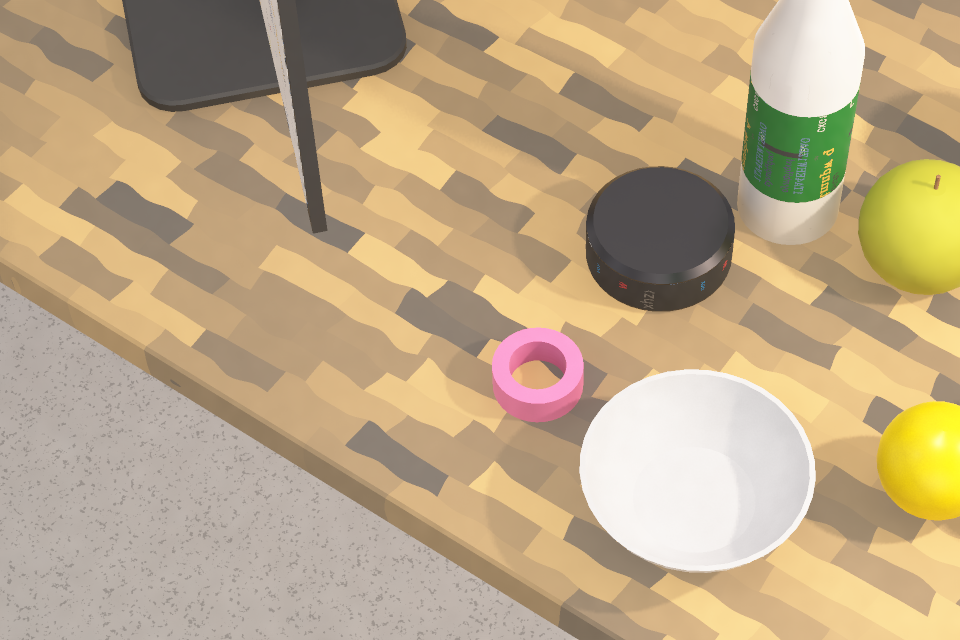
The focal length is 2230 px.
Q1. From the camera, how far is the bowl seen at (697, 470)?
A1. 121 cm.

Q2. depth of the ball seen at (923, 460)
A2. 115 cm.

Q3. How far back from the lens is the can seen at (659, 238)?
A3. 126 cm.

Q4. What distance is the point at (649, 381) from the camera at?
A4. 121 cm.

